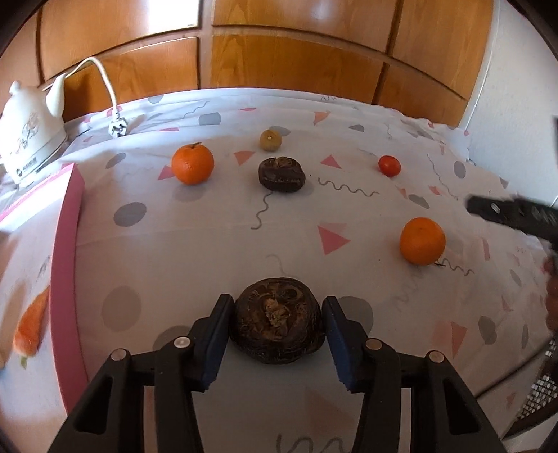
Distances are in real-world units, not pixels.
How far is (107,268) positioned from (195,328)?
3.77 inches

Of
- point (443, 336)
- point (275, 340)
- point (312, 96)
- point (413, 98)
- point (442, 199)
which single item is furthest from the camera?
point (413, 98)

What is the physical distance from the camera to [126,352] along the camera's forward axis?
5.9cm

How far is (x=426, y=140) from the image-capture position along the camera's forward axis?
1.167 feet

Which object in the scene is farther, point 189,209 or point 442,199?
point 442,199

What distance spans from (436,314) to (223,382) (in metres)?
0.156

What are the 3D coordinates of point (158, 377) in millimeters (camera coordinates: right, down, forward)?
(-38, 47, 50)

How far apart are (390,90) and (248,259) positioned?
0.532m

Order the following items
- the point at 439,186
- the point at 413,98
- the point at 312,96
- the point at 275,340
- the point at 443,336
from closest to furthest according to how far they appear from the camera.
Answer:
the point at 275,340 → the point at 443,336 → the point at 439,186 → the point at 312,96 → the point at 413,98

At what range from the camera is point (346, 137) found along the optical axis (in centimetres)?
30.7

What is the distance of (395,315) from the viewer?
0.416 ft

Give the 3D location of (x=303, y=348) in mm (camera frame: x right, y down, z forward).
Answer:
(12, 56, 91)

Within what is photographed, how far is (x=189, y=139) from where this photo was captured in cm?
24.7

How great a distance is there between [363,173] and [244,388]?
0.813 feet

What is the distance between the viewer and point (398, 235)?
18.3 centimetres

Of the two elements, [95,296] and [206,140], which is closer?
[95,296]

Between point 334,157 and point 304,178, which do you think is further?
point 334,157

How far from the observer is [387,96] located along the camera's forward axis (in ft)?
1.399

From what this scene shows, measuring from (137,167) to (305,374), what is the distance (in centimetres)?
24.5

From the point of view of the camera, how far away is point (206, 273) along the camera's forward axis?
0.132m

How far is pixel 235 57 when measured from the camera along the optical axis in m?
0.320

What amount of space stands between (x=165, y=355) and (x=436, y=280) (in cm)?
20.0

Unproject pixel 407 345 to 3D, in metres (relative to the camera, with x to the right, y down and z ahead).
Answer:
(0.084, 0.076, 0.111)
